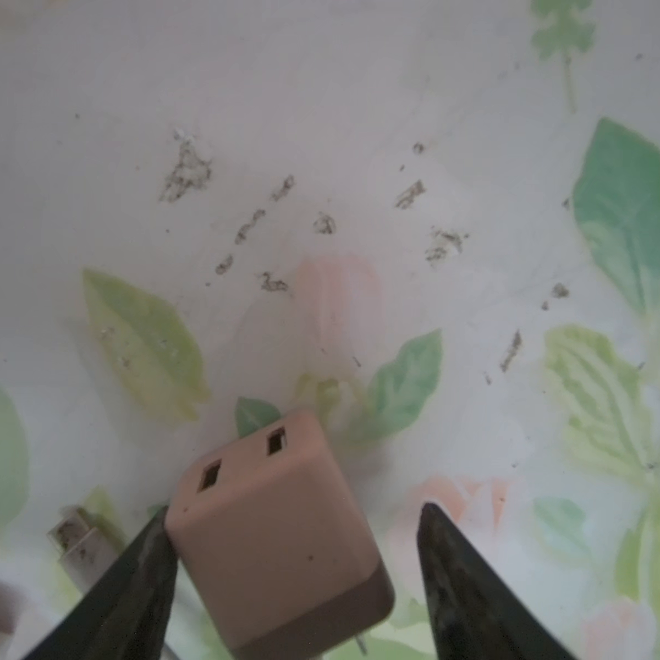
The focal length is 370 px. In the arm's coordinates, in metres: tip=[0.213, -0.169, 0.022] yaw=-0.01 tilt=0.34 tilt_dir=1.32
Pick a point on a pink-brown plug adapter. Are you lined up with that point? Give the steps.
Pink-brown plug adapter: pixel (278, 549)
Where the gripper would land: (303, 528)
Error right in the picture ≈ -0.007 m
Error up in the picture ≈ 0.004 m
Picture right, in the arm's axes = (cos(yaw), sin(yaw)) = (cos(-0.01), sin(-0.01)) = (1.000, -0.010)
Picture up, in the arm's axes = (-sin(yaw), cos(yaw)) = (0.010, 1.000)
Move = error right * picture right + error up * picture up = -0.007 * (1.000, -0.010) + 0.004 * (0.010, 1.000) = (-0.007, 0.004) m
Target = tip + move = (0.213, -0.169) + (-0.007, 0.004) = (0.206, -0.165) m
Length of the move = sqrt((-0.007)^2 + 0.004^2) = 0.008 m
Lined up (within 0.02 m)? 0.008 < 0.02, so yes
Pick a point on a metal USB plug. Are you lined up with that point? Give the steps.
Metal USB plug: pixel (78, 543)
Where the gripper would land: (303, 528)
Error right in the picture ≈ -0.061 m
Error up in the picture ≈ -0.008 m
Picture right, in the arm's axes = (cos(yaw), sin(yaw)) = (cos(-0.01), sin(-0.01)) = (1.000, -0.010)
Picture up, in the arm's axes = (-sin(yaw), cos(yaw)) = (0.010, 1.000)
Move = error right * picture right + error up * picture up = -0.061 * (1.000, -0.010) + (-0.008) * (0.010, 1.000) = (-0.061, -0.007) m
Target = tip + move = (0.213, -0.169) + (-0.061, -0.007) = (0.152, -0.176) m
Length of the move = sqrt((-0.061)^2 + (-0.007)^2) = 0.061 m
Lined up (within 0.02 m)? 0.061 >= 0.02, so no
